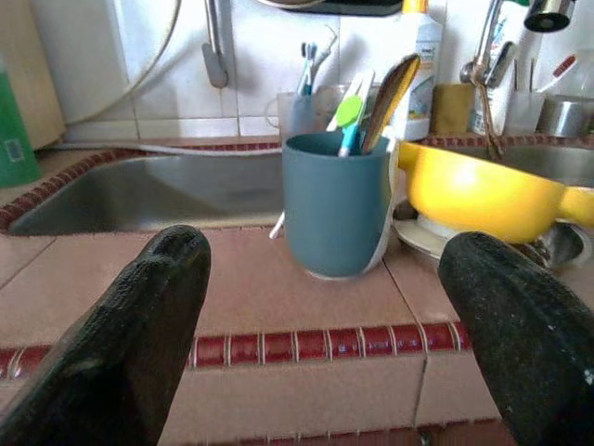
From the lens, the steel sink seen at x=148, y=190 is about 665 mm away.
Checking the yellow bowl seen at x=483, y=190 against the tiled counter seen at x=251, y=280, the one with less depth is the yellow bowl.
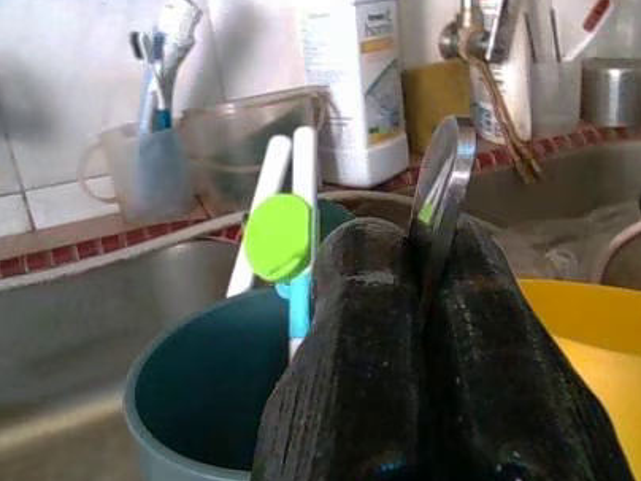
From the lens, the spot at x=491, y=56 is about 619 mm away.
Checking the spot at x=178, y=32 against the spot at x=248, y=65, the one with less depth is the spot at x=178, y=32.
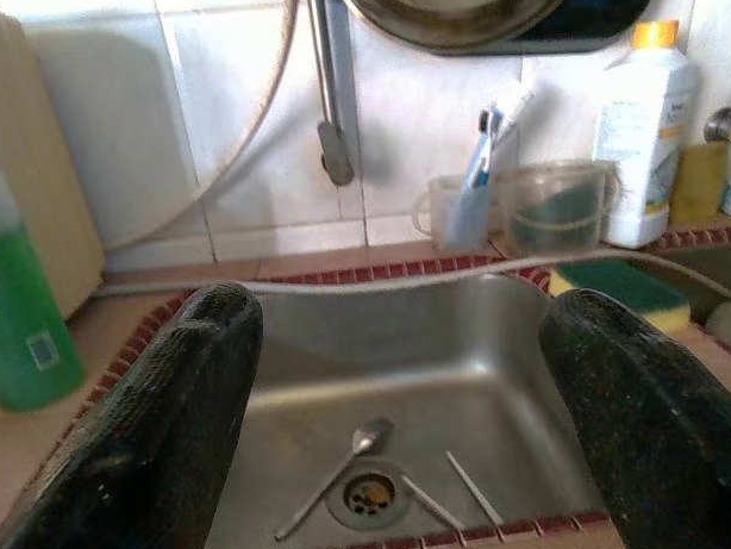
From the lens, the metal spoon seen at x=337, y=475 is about 492 mm away.
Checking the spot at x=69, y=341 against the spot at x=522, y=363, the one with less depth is the spot at x=69, y=341.
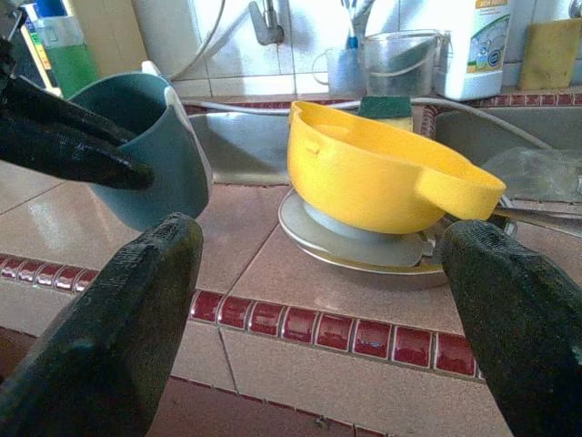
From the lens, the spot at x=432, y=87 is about 571 mm away.
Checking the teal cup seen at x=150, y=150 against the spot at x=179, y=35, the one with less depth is the teal cup seen at x=150, y=150.
